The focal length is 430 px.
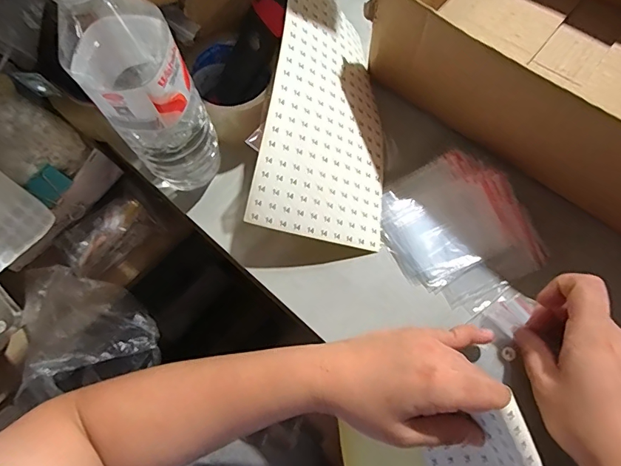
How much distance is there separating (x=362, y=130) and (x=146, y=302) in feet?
1.698

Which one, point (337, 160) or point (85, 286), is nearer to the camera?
point (337, 160)

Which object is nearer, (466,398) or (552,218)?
(466,398)

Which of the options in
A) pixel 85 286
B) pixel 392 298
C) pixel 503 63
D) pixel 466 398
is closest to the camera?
pixel 466 398

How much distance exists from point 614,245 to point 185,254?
594 mm

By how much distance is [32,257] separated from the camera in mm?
467

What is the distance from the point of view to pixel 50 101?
0.416 m

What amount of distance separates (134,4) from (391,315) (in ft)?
0.985

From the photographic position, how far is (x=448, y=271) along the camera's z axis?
0.371 m

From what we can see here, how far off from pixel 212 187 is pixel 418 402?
260 mm

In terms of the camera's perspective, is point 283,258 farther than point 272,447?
No

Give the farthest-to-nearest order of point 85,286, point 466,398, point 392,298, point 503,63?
point 85,286 → point 392,298 → point 503,63 → point 466,398

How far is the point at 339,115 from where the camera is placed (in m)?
0.377

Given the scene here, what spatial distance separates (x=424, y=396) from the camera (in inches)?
10.98

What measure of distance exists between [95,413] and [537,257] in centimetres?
37.1

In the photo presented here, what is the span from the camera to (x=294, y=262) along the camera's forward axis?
385 millimetres

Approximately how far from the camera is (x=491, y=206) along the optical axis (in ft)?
1.229

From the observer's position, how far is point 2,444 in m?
0.293

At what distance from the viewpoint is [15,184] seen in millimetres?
396

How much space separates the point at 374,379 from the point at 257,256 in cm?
15.3

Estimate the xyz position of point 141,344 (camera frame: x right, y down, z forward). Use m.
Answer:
(-0.169, 0.111, 0.441)

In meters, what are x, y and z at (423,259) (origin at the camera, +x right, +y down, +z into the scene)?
(0.097, 0.022, 0.375)

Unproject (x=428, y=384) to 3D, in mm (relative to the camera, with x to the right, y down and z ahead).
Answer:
(75, 95, 278)
